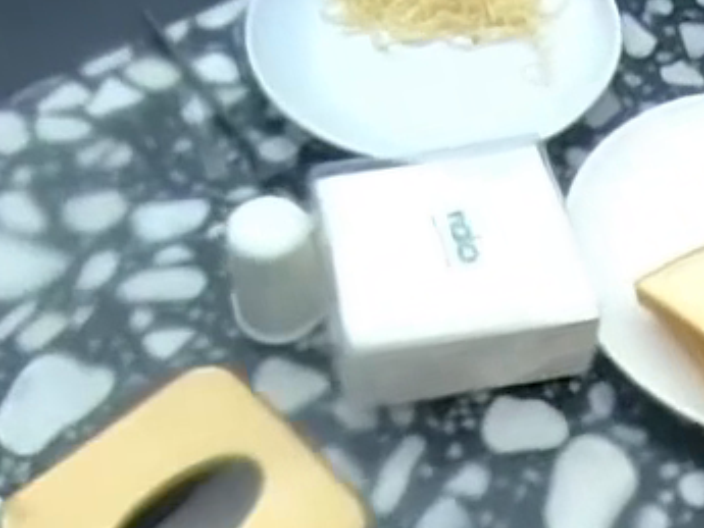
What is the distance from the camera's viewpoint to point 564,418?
0.603 m

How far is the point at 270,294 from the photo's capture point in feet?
2.145

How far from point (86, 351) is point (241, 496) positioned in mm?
172

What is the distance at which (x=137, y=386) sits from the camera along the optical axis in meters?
0.628

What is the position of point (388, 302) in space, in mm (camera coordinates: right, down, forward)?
(18, 17, 574)

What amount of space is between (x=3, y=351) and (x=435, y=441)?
0.724 feet

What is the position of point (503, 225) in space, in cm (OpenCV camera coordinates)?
(7.4, -1.9, 60.5)

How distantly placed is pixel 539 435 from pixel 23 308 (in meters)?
0.272

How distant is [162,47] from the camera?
75.3 centimetres

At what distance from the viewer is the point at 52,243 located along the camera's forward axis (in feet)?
2.250

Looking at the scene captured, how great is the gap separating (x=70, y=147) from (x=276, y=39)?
13.4 centimetres

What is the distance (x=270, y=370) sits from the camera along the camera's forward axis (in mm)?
627

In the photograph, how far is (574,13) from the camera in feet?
2.509

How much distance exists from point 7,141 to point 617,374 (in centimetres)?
36.5

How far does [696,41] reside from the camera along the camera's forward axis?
2.517 feet

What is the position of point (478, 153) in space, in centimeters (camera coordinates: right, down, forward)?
(6.5, -5.6, 62.9)

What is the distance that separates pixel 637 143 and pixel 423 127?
122 millimetres

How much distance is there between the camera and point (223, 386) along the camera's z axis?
1.738 feet
